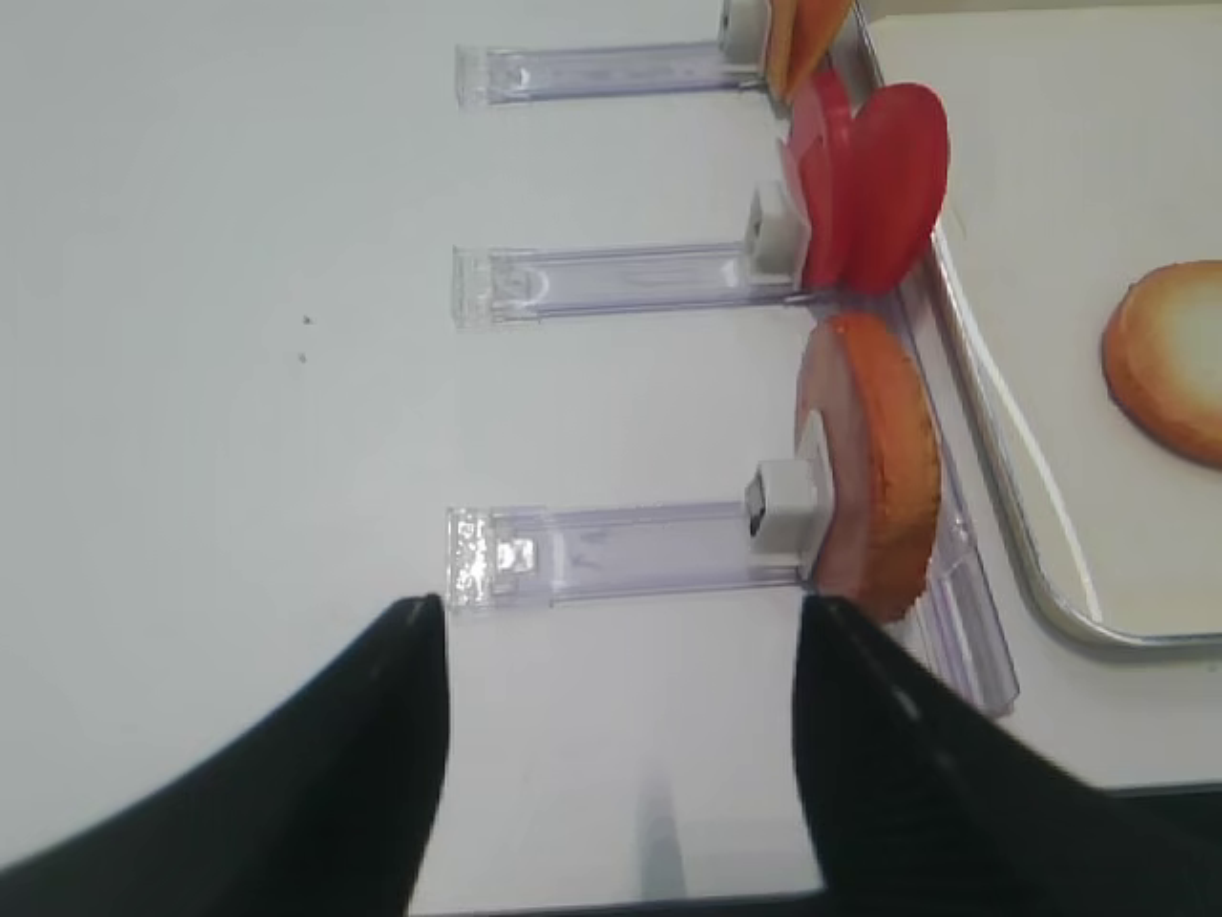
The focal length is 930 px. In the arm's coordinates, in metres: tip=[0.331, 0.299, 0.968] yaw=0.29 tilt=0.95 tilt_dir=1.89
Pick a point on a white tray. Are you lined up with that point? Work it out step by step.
White tray: pixel (1083, 109)
Going straight down, the gripper lands at: (644, 859)
Error right in the picture ≈ 0.223 m
Error up in the picture ≈ 0.326 m
Picture right, in the arm's axes = (cos(yaw), sin(yaw)) = (cos(0.29), sin(0.29)) = (0.958, 0.286)
Picture up, in the arm's axes = (-sin(yaw), cos(yaw)) = (-0.286, 0.958)
Move = error right · picture right + error up · picture up = 0.223 · (0.958, 0.286) + 0.326 · (-0.286, 0.958) = (0.120, 0.376) m
Target = tip + move = (0.331, 0.299) + (0.120, 0.376) = (0.451, 0.675) m
Length of the move = √(0.120² + 0.376²) = 0.395 m
Lined up (within 0.02 m)? 0.395 ≥ 0.02, so no
